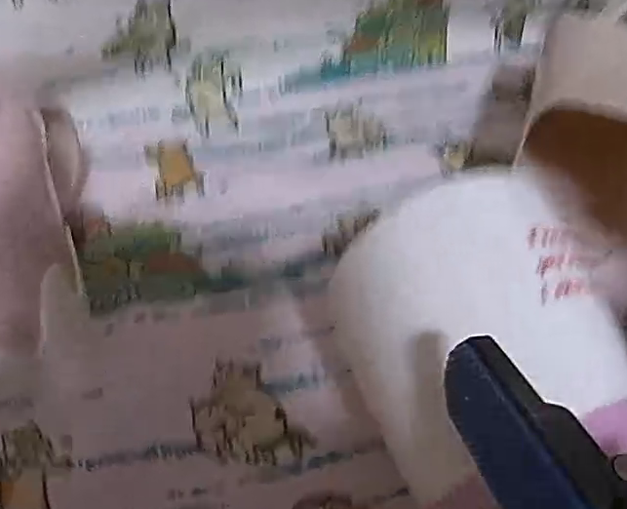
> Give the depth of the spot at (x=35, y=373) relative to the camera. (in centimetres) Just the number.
18.7
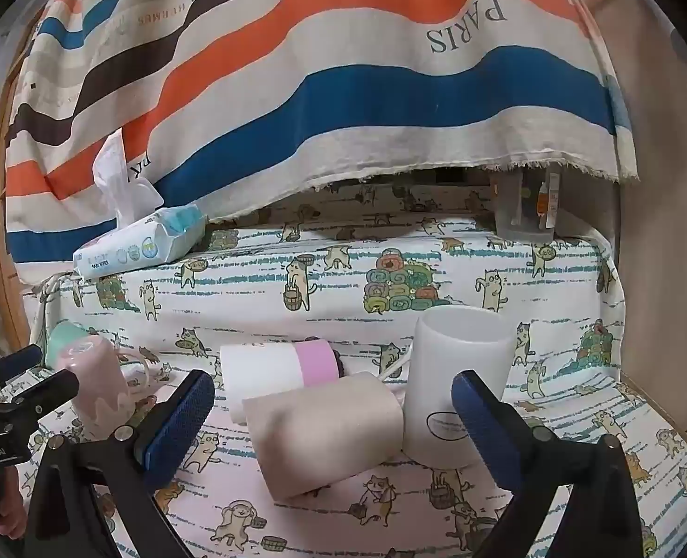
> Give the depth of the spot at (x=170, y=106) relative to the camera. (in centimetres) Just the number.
29.4
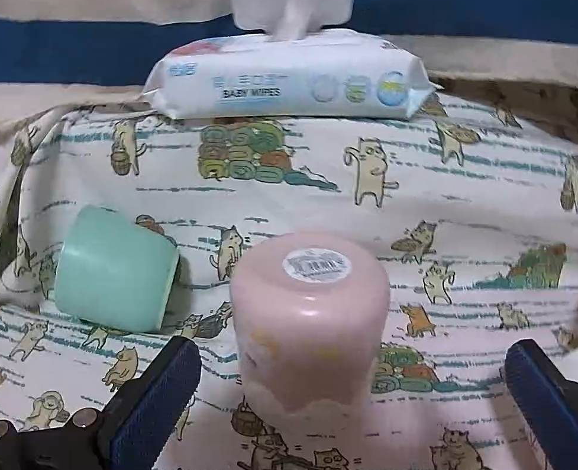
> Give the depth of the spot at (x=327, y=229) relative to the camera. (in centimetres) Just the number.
28.4
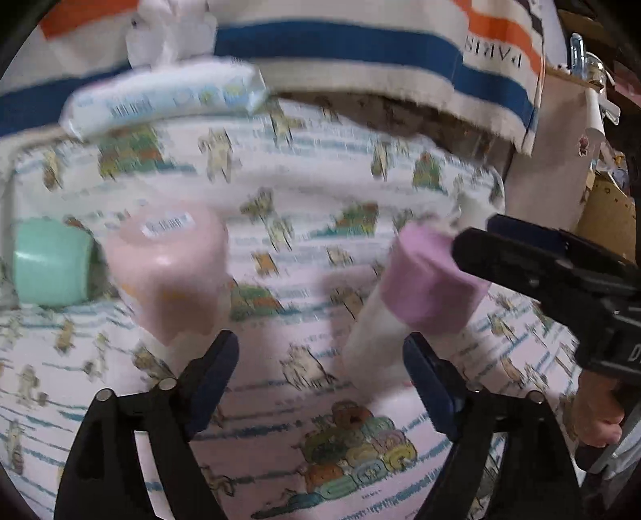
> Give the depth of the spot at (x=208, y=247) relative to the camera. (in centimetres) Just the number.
13.2
